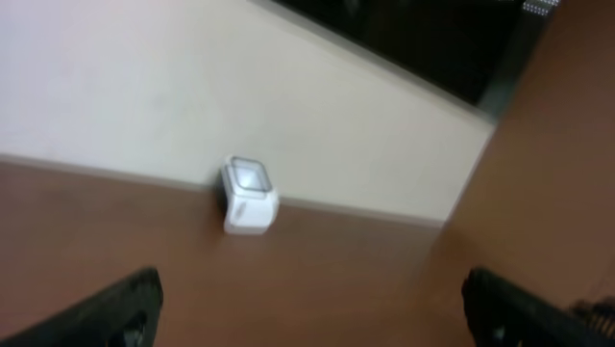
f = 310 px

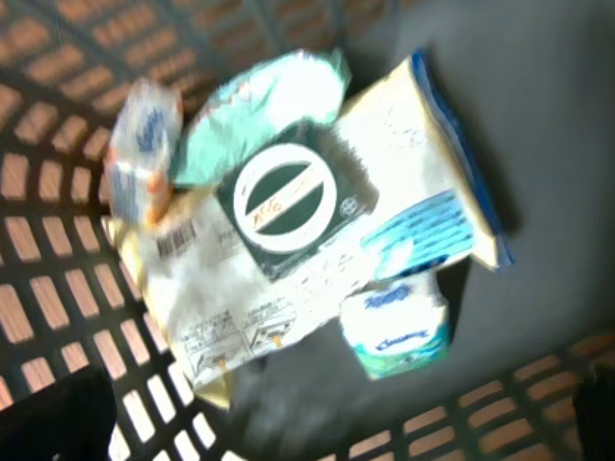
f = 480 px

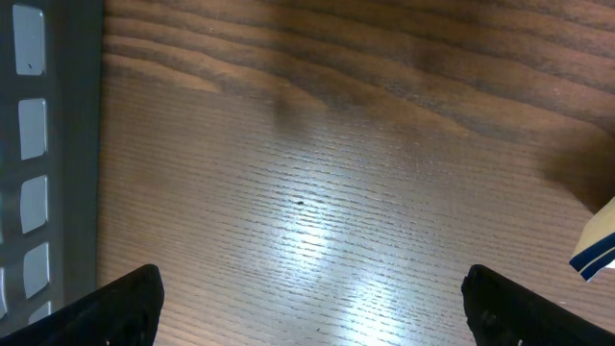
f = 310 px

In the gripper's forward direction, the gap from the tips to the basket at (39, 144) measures 6.1 centimeters.
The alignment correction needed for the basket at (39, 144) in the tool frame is 12.2 centimeters to the left and 2.2 centimeters up.
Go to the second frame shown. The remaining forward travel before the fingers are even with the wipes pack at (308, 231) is 15.3 centimeters.
